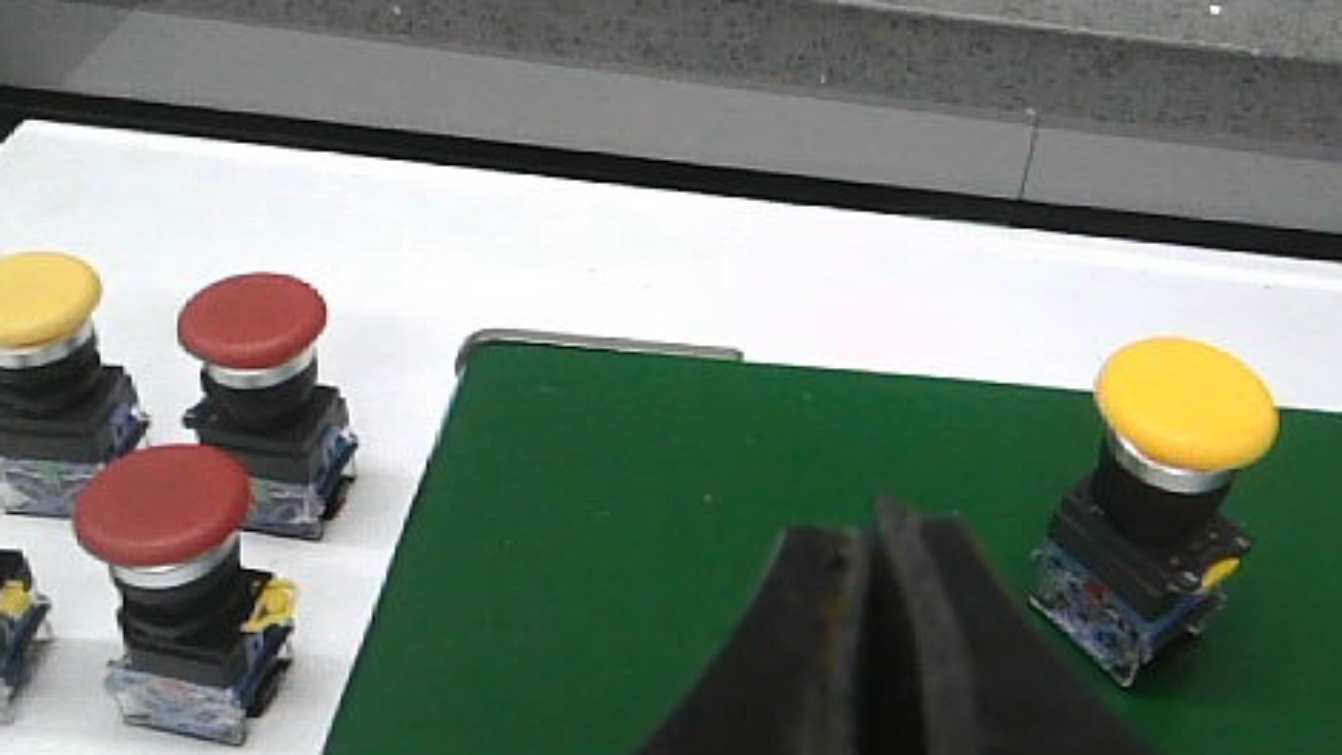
Were the wrist camera rolled upside down about its lens axis, would the red button at (158, 507) show up to the right or left of the yellow button at (1177, 398)? Answer: Right
If this photo were mirrored horizontally, which would appear on the right, the red button at (158, 507) or the yellow button at (1177, 398)? Answer: The red button
